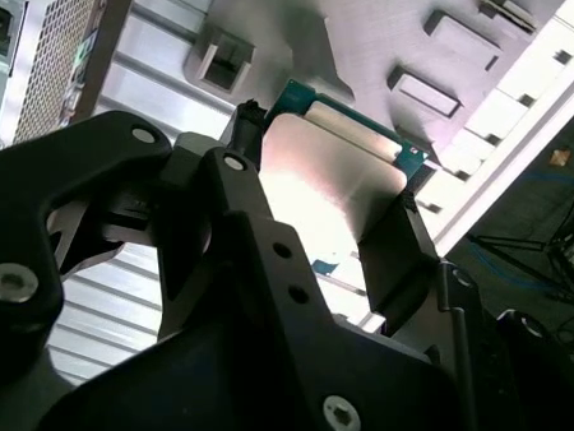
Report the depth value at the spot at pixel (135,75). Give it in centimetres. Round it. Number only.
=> 38
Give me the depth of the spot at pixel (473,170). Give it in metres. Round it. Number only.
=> 0.44
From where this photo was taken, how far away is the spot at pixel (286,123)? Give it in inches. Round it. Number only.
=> 6
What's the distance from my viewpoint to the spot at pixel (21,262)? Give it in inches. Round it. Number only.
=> 3
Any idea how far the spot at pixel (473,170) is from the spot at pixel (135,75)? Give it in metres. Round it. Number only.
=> 0.29
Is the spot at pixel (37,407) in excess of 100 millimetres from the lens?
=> No
